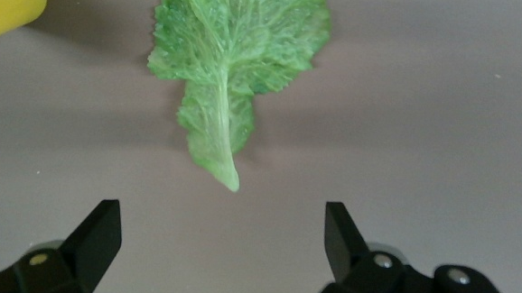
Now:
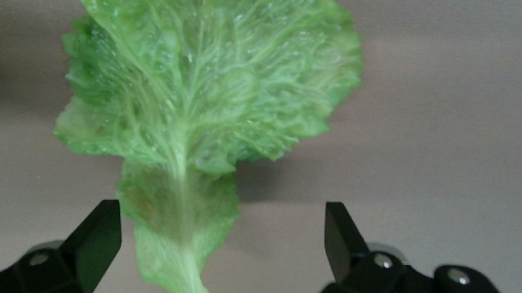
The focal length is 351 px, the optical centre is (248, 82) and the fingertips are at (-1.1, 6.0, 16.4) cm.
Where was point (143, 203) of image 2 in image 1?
[197, 112]
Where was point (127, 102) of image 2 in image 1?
[190, 49]
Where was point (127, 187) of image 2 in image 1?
[189, 102]
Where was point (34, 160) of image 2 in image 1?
[122, 90]
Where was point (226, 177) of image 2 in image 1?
[247, 101]
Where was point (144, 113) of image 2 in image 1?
[202, 55]
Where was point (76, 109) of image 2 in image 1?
[157, 54]
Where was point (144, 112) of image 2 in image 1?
[201, 54]
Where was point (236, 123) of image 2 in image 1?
[255, 64]
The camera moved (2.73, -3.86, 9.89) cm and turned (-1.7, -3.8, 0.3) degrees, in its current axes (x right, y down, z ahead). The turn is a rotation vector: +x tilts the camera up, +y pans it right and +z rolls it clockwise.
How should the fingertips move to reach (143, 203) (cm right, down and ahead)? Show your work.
Same point in image 1: (197, 112)
Lens distortion: small
Without the rotation = (197, 112) rotated by (1.7, 3.8, -0.3) degrees = (221, 102)
Disparity in y = 102 - 203 = -101 px
Pixels from centre = 102 - 82 = 20 px
Depth = (focal length × move down - pixels from centre × move ahead) / disparity = (351 × (-3.86) - 20 × 9.89) / (-101) = (-1354.86 - 197.8) / (-101) = -1552.66 / (-101) = 15.4 cm
Right of the camera = (x - centre x) × depth / focal length = (143 - 248) × 15.4 / 351 = -4.6 cm
Down from the camera = (y - centre y) × depth / focal length = (203 - 82) × 15.4 / 351 = 5.3 cm
Offset = (right, down, depth) - fingertips = (-4.6, 5.3, 15.4) - (-1.1, 6.0, 16.4) = (-3.5, -0.7, -1.0) cm
If I closed now, would that point be between the fingertips? maybe
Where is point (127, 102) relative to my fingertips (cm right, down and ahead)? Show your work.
Same point in image 1: (190, 49)
Lens distortion: small
Without the rotation = (190, 49) rotated by (1.7, 3.8, -0.3) degrees = (213, 39)
Disparity in x = 213 - 127 = 86 px
Pixels from centre = 213 - 248 = -35 px
Depth = (focal length × move right - pixels from centre × move ahead) / disparity = (351 × 2.73 - (-35) × 9.89) / 86 = (958.23 - (-346.15)) / 86 = 1304.38 / 86 = 15.2 cm
Right of the camera = (x - centre x) × depth / focal length = (127 - 248) × 15.2 / 351 = -5.2 cm
Down from the camera = (y - centre y) × depth / focal length = (102 - 82) × 15.2 / 351 = 0.9 cm
Offset = (right, down, depth) - fingertips = (-5.2, 0.9, 15.2) - (-1.1, 6.0, 16.4) = (-4.1, -5.1, -1.2) cm
If I closed now, would that point be between the fingertips? no
